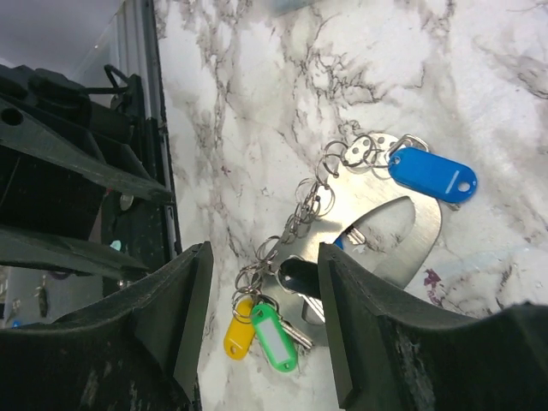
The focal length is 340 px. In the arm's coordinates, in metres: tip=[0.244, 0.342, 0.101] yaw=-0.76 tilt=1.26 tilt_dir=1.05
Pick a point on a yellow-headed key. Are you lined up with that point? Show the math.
Yellow-headed key: at (240, 336)
Where the gripper would land if lowered vertically: (349, 270)
Error right in the picture ≈ -0.094 m
Error up in the picture ≈ -0.042 m
Picture right, in the arm's axes = (cos(yaw), sin(yaw)) = (cos(-0.76), sin(-0.76)) = (0.725, -0.689)
Picture up, in the arm's axes = (-sin(yaw), cos(yaw)) = (0.689, 0.725)
Move = error right * picture right + error up * picture up = -0.094 * (0.725, -0.689) + (-0.042) * (0.689, 0.725) = (-0.097, 0.034) m
Target = tip + move = (0.244, 0.342) + (-0.097, 0.034) = (0.147, 0.376) m
Length of the move = sqrt((-0.097)^2 + 0.034^2) = 0.103 m
Lined up (within 0.02 m)? 0.103 >= 0.02, so no
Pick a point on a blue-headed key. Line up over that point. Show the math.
Blue-headed key: at (433, 175)
Where the gripper would land if lowered vertically: (349, 270)
Error right in the picture ≈ 0.059 m
Error up in the picture ≈ 0.047 m
Picture right, in the arm's axes = (cos(yaw), sin(yaw)) = (cos(-0.76), sin(-0.76)) = (0.725, -0.689)
Picture up, in the arm's axes = (-sin(yaw), cos(yaw)) = (0.689, 0.725)
Move = error right * picture right + error up * picture up = 0.059 * (0.725, -0.689) + 0.047 * (0.689, 0.725) = (0.075, -0.007) m
Target = tip + move = (0.244, 0.342) + (0.075, -0.007) = (0.319, 0.335) m
Length of the move = sqrt(0.075^2 + (-0.007)^2) = 0.075 m
Lined up before moving (within 0.02 m)? 0.075 >= 0.02, so no
